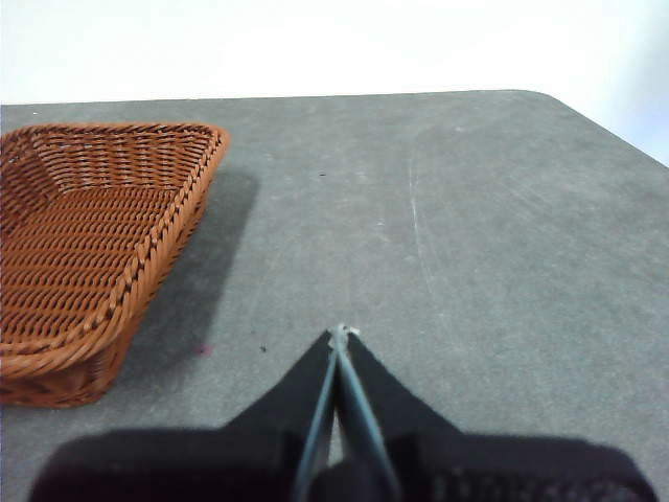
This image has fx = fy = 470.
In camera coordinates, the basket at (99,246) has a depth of 36cm.
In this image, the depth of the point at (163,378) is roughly 27cm.
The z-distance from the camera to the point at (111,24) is 64cm.
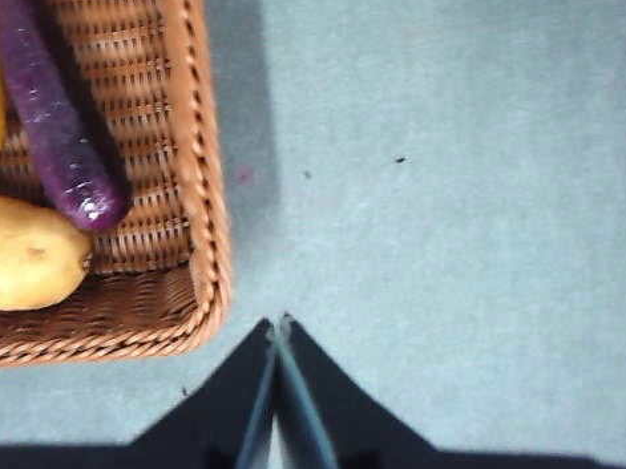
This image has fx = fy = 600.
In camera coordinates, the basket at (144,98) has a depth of 34cm.
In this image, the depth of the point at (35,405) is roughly 37cm.
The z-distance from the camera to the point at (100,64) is 33cm.
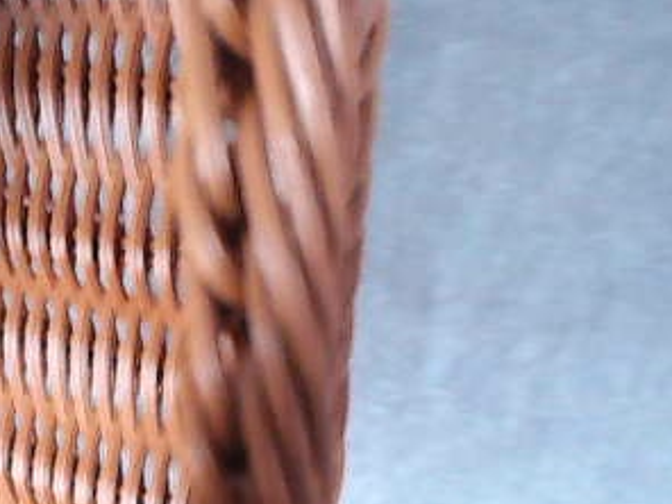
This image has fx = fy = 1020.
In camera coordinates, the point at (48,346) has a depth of 18cm.
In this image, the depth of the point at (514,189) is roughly 31cm.
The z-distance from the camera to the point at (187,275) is 9cm.
